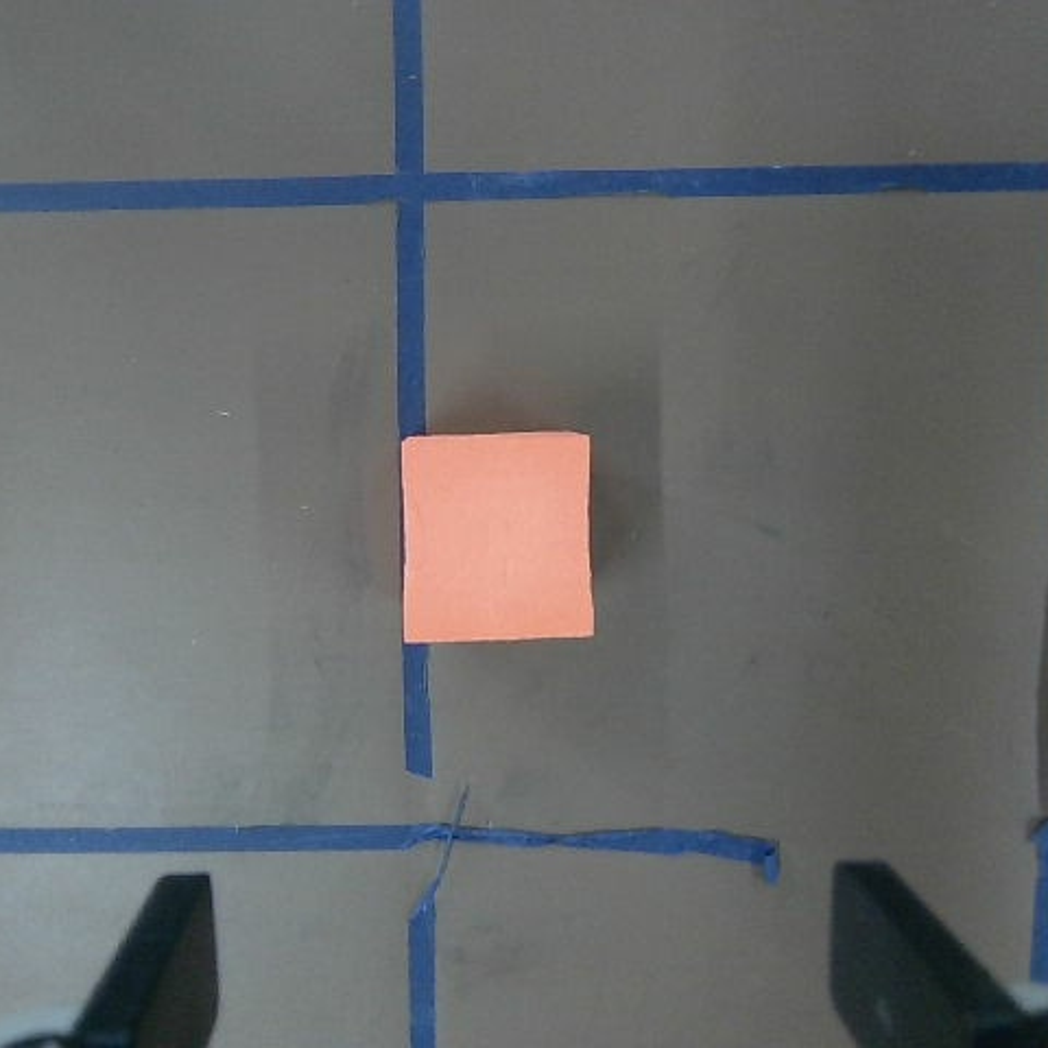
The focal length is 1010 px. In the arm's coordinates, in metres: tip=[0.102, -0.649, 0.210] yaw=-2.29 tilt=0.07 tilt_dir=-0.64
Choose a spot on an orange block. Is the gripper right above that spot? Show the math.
Orange block: pixel (496, 533)
Where the gripper would land: (482, 659)
Offset right in the picture ~ 0.004 m
Offset up in the picture ~ 0.050 m
Picture right, in the arm's axes = (cos(yaw), sin(yaw)) = (cos(-2.29), sin(-2.29)) = (-0.659, -0.752)
Picture up, in the arm's axes = (-sin(yaw), cos(yaw)) = (0.752, -0.659)
Move = offset right * picture right + offset up * picture up = 0.004 * (-0.659, -0.752) + 0.050 * (0.752, -0.659) = (0.035, -0.036) m
Goal = tip + move = (0.102, -0.649) + (0.035, -0.036) = (0.137, -0.685) m
Distance to move = sqrt(0.035**2 + (-0.036)**2) = 0.050 m
Lined up (within 0.02 m)? 0.050 >= 0.02, so no
